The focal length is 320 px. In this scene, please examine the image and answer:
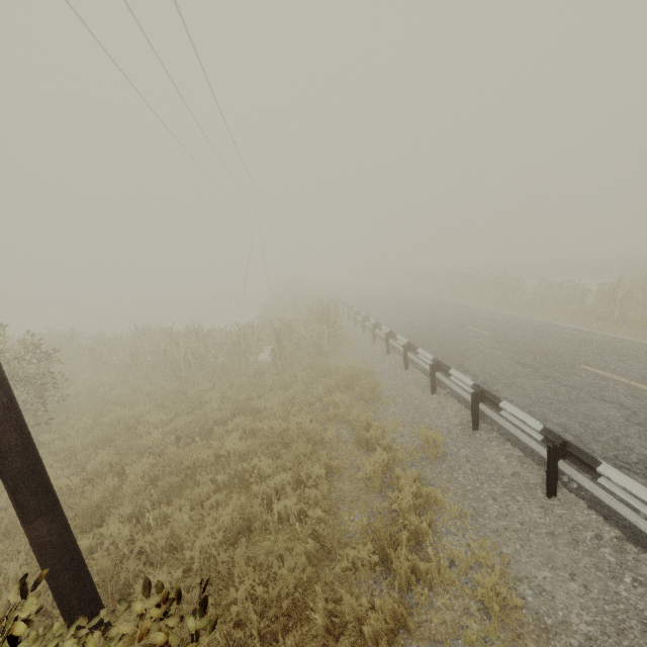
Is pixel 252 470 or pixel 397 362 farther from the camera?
pixel 397 362

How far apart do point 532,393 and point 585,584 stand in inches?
188

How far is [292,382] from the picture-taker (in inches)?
439

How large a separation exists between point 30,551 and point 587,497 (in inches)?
337

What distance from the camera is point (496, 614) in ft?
11.0

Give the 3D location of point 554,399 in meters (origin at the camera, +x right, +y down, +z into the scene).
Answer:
(5.26, 1.74, 7.36)

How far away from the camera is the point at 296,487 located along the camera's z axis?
5.95 metres

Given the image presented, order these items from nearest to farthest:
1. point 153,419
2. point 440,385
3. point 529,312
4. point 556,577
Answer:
1. point 556,577
2. point 153,419
3. point 440,385
4. point 529,312

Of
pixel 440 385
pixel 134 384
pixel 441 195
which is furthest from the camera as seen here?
pixel 441 195

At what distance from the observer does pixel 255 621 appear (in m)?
3.30

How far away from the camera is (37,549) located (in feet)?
9.09

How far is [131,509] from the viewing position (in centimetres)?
527

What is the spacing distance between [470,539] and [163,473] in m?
5.73

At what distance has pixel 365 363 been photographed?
12.0 meters

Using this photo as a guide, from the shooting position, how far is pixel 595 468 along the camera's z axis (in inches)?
170

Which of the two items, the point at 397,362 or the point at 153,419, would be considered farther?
the point at 397,362

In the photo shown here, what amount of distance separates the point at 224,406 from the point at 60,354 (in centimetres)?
1232

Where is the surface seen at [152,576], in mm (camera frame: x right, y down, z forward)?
(-2230, 3296, 4211)

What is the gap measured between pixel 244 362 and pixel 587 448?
10.1m

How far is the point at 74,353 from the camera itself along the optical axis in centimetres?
1577

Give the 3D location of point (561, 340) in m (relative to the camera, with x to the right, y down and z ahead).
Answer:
(8.41, 0.59, 11.43)

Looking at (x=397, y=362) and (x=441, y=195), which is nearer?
(x=397, y=362)
